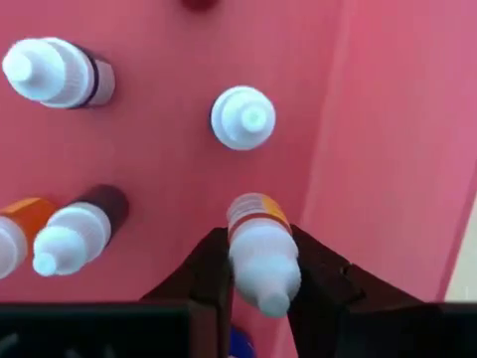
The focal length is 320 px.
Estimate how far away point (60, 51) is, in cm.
7.6
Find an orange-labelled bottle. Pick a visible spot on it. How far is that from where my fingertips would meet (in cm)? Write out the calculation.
Where the fingertips would meet: at (255, 235), depth ≈ 10.9 cm
Orange-labelled bottle: at (259, 253), depth ≈ 7.1 cm
Forward = object depth − fingertip depth = 7.1 − 10.9 = -3.8 cm
Right of the fingertips ≈ -0.3 cm
Down from the fingertips ≈ -0.2 cm
Distance = √(forward² + right² + down²) = √((-3.8)² + (-0.3)² + (-0.2)²) = 3.8 cm
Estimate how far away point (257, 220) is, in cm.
8.5
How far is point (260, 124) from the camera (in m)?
0.094
